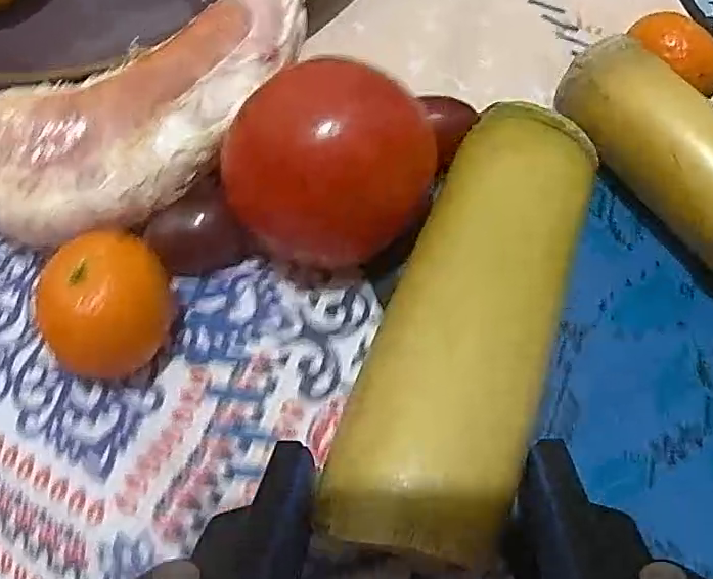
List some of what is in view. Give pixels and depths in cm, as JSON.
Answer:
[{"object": "pomelo segment", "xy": [117, 148], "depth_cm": 14.6}, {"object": "red tomato", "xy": [327, 160], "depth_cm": 12.5}, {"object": "small mandarin", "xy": [102, 304], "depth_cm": 12.8}]

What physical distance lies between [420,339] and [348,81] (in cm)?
5.9

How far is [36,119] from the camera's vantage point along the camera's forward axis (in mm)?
150

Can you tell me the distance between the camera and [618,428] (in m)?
0.134

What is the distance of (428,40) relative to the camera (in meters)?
0.194

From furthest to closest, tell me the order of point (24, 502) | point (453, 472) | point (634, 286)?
point (634, 286) > point (24, 502) > point (453, 472)

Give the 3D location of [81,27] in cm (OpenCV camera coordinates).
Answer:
(-10.0, -9.2, 19.6)

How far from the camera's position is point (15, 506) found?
12.2 cm

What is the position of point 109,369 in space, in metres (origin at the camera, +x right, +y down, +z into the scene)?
(-0.055, 0.017, 0.132)

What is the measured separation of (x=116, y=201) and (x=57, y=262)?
0.022 metres

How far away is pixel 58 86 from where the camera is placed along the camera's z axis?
16.0 cm

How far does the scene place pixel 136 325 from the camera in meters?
0.132

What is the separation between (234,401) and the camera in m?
0.138

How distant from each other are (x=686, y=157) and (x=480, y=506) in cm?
10.9

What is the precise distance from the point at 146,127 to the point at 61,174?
0.083 feet

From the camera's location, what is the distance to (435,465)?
101mm

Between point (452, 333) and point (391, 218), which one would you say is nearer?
point (452, 333)

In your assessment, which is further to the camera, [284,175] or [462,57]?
[462,57]
